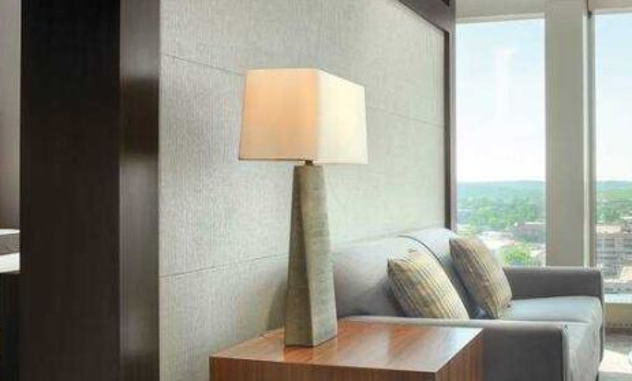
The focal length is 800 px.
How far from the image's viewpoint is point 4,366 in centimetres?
250

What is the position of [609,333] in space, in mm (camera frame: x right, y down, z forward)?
(1954, 957, 5152)

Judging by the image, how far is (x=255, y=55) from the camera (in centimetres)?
250

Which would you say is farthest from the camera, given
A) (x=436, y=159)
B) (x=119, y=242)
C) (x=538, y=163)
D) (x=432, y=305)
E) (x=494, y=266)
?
(x=538, y=163)

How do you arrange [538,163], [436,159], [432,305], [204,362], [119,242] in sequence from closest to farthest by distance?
[119,242] < [204,362] < [432,305] < [436,159] < [538,163]

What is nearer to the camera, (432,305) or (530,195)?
(432,305)

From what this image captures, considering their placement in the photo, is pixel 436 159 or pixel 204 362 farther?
pixel 436 159

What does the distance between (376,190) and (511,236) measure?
240 cm

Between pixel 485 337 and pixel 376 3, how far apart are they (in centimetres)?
181

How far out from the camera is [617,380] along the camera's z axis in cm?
391

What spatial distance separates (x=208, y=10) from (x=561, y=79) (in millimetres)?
3591

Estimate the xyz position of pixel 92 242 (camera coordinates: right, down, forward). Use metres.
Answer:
(-0.50, 0.12, 1.85)

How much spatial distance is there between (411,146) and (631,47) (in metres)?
2.26

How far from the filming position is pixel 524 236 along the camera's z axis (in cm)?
556

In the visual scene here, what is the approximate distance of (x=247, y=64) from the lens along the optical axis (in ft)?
8.05

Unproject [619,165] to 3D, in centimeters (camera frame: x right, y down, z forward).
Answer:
(209, -17, 534)

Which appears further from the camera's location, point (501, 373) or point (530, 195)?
point (530, 195)

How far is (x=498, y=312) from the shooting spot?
3226 mm

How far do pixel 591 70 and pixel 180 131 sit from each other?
406 centimetres

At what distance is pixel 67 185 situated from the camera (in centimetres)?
188

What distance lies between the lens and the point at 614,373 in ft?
13.3

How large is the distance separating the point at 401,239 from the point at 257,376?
1.52 m

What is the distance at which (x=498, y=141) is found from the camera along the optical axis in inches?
221
